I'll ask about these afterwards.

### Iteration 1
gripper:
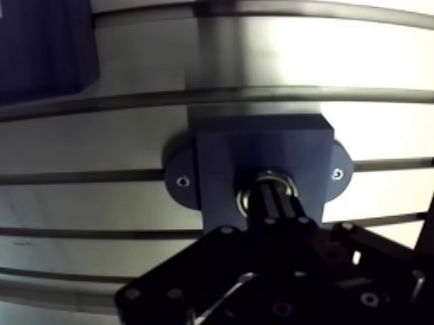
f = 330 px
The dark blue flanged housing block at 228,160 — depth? Maybe 0.178 metres.
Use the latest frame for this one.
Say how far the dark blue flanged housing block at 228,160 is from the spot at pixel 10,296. Close to 0.262 metres.

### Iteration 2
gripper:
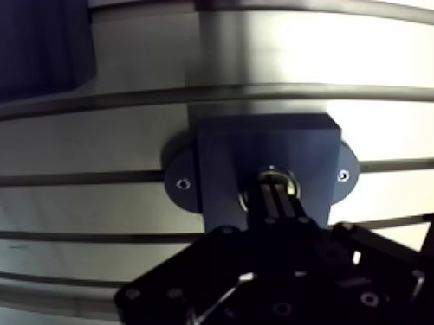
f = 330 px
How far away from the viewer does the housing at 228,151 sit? Roughly 0.166 metres from the viewpoint.
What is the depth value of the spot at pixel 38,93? Estimated at 0.150 metres.
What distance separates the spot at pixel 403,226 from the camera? It's roughly 0.228 metres from the lens.
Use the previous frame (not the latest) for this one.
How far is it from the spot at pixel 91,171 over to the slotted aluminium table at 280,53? Estimated: 0.144 metres.

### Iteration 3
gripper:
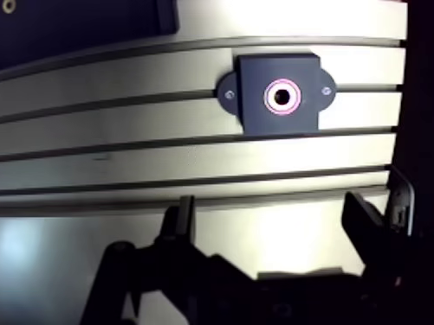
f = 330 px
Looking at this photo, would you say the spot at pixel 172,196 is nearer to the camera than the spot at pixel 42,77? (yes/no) no

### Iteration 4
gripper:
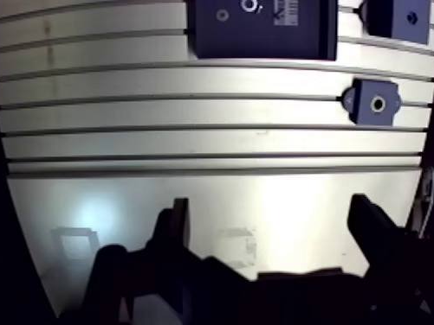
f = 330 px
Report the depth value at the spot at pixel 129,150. 0.530 metres from the camera.
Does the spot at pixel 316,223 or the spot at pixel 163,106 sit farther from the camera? The spot at pixel 316,223, I'd say.

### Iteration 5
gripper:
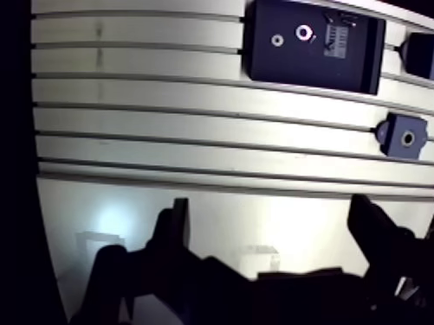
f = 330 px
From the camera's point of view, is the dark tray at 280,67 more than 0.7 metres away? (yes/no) no
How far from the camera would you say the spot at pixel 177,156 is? Looks like 0.541 metres.
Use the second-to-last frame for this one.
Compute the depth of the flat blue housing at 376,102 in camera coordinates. 0.508 metres from the camera.
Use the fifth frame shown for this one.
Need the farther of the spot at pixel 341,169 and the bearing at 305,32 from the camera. The spot at pixel 341,169 sits farther back.
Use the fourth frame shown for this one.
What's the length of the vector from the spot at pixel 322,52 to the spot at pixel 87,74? Estimated: 0.362 metres.
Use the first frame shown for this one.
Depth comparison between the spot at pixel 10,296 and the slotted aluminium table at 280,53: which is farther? The spot at pixel 10,296, by depth.
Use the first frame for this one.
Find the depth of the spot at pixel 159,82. Looks like 0.182 metres.
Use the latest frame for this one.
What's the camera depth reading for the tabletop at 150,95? Looks like 0.501 metres.
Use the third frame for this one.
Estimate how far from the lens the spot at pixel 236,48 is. Estimated at 0.300 metres.
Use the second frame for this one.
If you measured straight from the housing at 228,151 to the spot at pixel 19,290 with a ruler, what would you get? Around 0.247 metres.
